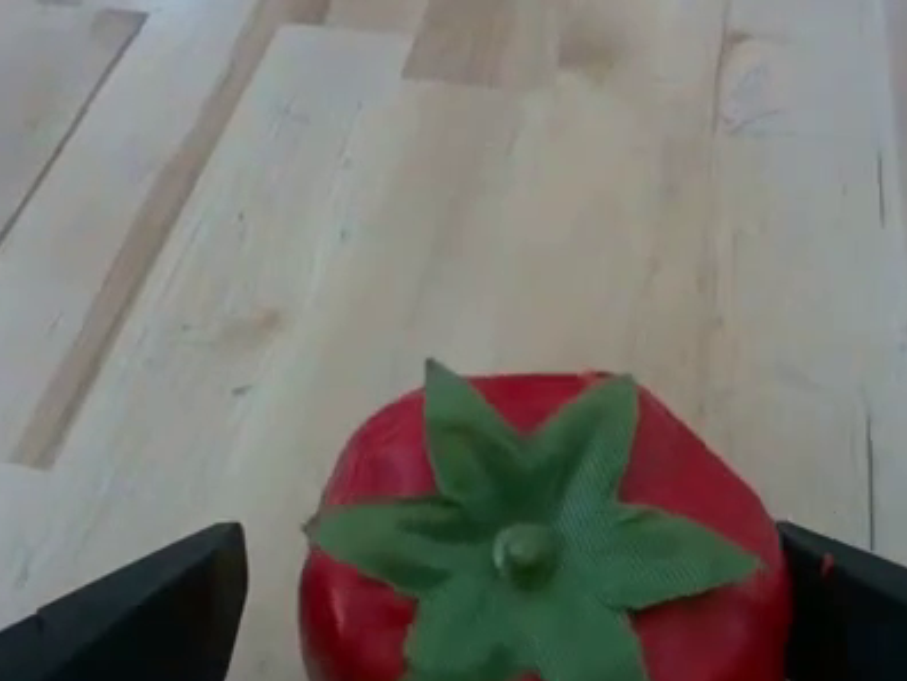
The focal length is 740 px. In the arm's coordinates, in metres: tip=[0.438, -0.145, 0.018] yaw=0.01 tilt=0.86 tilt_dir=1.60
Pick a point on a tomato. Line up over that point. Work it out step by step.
Tomato: pixel (534, 599)
Where the gripper would land: (505, 548)
Gap right in the picture: about 0.002 m
Gap up in the picture: about -0.014 m
Picture right, in the arm's axes = (cos(yaw), sin(yaw)) = (cos(0.01), sin(0.01)) = (1.000, 0.010)
Picture up, in the arm's axes = (-sin(yaw), cos(yaw)) = (-0.010, 1.000)
Move = gap right * picture right + gap up * picture up = 0.002 * (1.000, 0.010) + (-0.014) * (-0.010, 1.000) = (0.002, -0.014) m
Target = tip + move = (0.438, -0.145) + (0.002, -0.014) = (0.440, -0.159) m
Distance to move = sqrt(0.002^2 + (-0.014)^2) = 0.014 m
Already lined up (within 0.02 m)? 0.014 < 0.02, so yes
